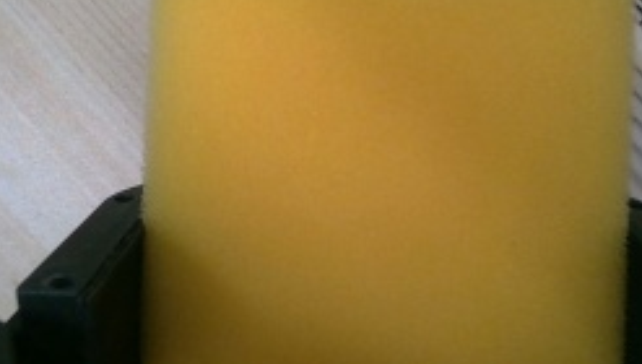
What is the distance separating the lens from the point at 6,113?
145mm

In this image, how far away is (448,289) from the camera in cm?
7.5

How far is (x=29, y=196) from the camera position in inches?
5.64

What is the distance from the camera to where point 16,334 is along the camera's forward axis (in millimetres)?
65

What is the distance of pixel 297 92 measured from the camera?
0.073 meters

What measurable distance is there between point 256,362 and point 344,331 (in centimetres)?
1.3

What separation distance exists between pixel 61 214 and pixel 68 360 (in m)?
0.086

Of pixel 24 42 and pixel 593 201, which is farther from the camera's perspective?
pixel 24 42

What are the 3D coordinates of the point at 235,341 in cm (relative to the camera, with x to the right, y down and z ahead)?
(-1.2, 2.2, 7.6)

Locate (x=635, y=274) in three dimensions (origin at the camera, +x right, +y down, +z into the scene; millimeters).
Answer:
(44, 13, 79)

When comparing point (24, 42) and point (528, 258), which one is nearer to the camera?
point (528, 258)

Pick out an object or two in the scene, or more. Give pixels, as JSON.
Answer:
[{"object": "unlabelled yellow sponge", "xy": [388, 185]}]

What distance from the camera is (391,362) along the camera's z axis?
0.076 metres

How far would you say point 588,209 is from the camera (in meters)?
0.075

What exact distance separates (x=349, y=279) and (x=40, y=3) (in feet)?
0.397

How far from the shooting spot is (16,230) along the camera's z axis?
0.143 meters

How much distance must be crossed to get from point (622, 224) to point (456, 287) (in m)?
0.025
